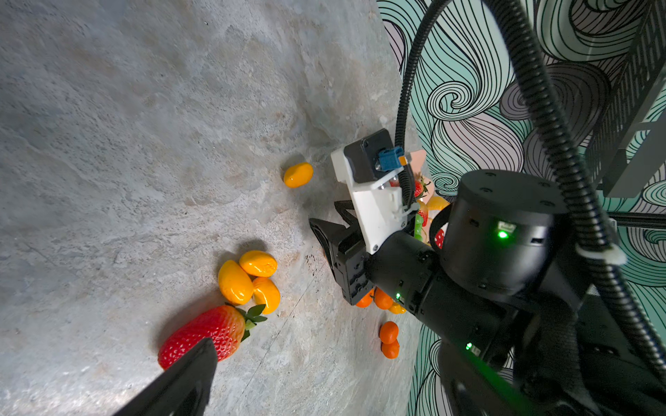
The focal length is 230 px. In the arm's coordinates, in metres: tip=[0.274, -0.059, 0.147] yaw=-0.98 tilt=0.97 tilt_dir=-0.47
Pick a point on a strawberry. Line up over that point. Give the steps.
Strawberry: pixel (225, 324)
Spot straight below the gripper: (179, 277)
Offset right in the image ≈ 0.020 m
Offset up in the image ≈ -0.034 m
Image right, in the arm's axes = (cos(yaw), sin(yaw)) = (cos(-0.98), sin(-0.98)) = (0.557, -0.830)
Image up, in the arm's axes = (-sin(yaw), cos(yaw)) = (0.830, 0.557)
Move = offset right * image right + offset up * image up = 0.020 * (0.557, -0.830) + (-0.034) * (0.830, 0.557) = (-0.017, -0.036) m
Goal = tip + move = (0.274, -0.059) + (-0.017, -0.036) = (0.257, -0.095) m
Length of the move = sqrt((-0.017)^2 + (-0.036)^2) = 0.040 m
Already lined up (within 0.02 m)? 0.040 >= 0.02, so no
